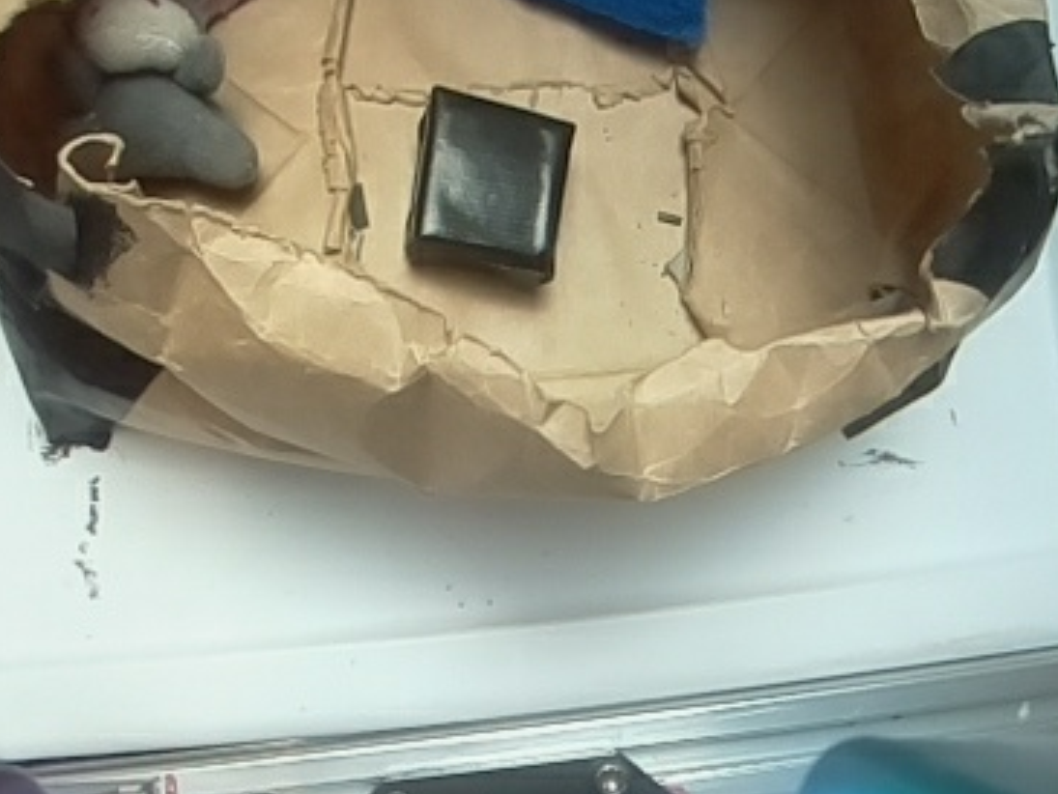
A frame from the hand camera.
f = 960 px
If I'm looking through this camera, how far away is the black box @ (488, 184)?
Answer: Around 270 mm
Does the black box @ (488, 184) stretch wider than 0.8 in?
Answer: Yes
